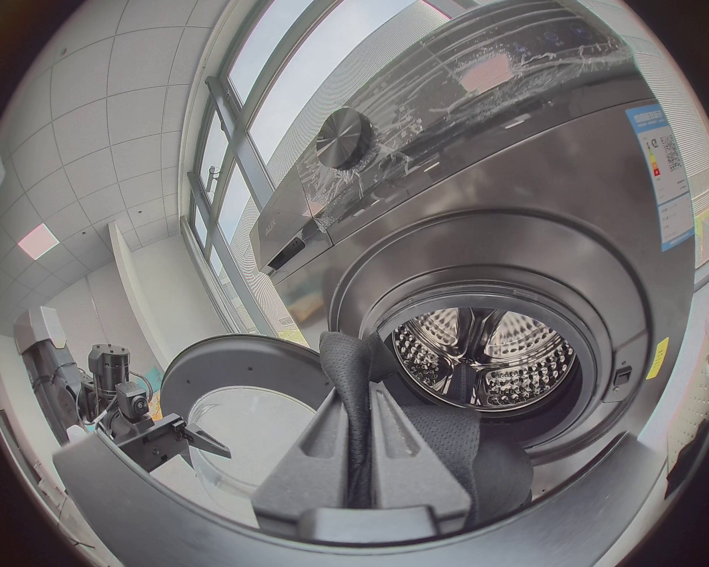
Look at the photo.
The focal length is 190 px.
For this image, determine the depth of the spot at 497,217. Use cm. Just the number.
12
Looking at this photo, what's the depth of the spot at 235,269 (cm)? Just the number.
224
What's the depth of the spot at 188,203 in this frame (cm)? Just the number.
244
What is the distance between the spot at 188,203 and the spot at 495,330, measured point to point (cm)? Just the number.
404
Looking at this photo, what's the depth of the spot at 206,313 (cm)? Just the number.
283
